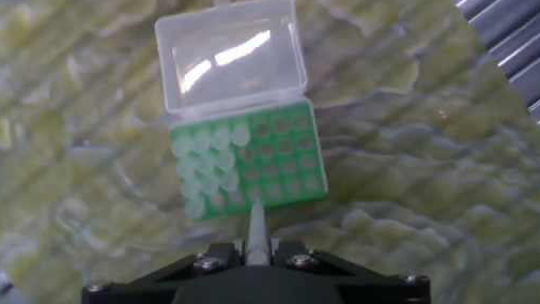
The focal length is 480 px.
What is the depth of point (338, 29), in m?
0.532
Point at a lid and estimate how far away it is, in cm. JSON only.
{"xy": [232, 64], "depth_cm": 54.1}
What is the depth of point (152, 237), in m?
0.575
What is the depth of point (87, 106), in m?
0.555
